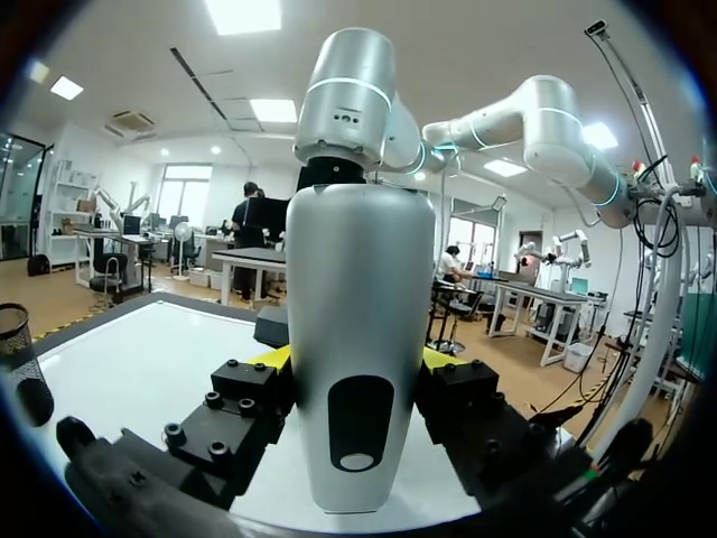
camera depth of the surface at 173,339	0.289 metres.
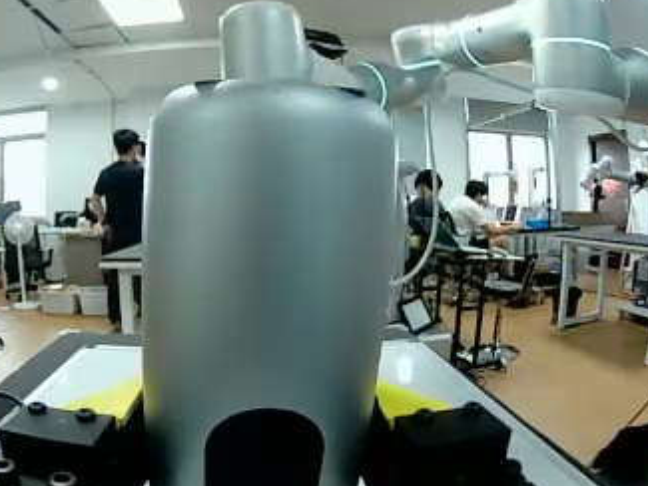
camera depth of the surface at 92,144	4.838 metres.
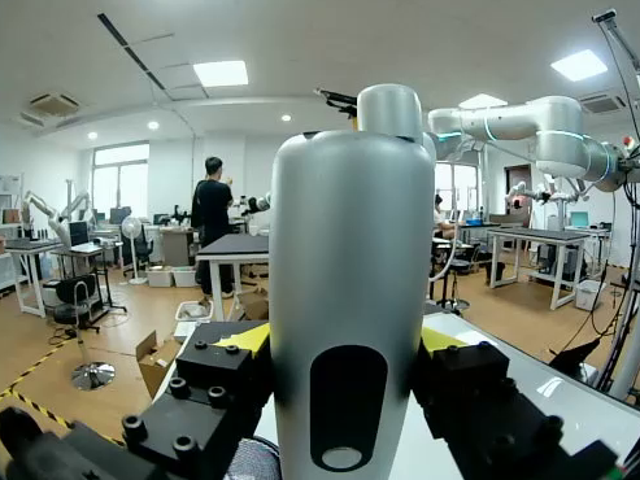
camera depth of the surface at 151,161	4.695 metres.
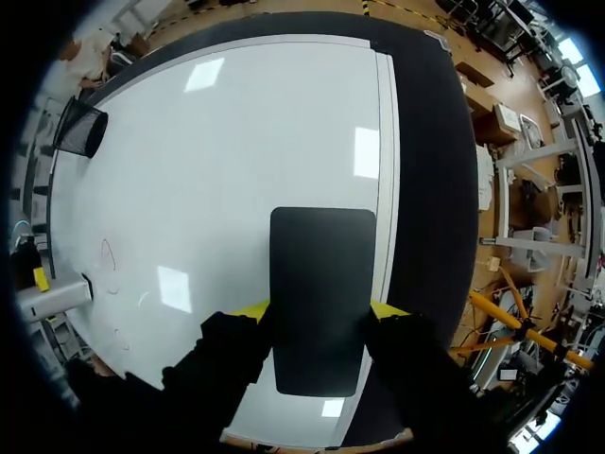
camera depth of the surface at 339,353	0.092 metres.
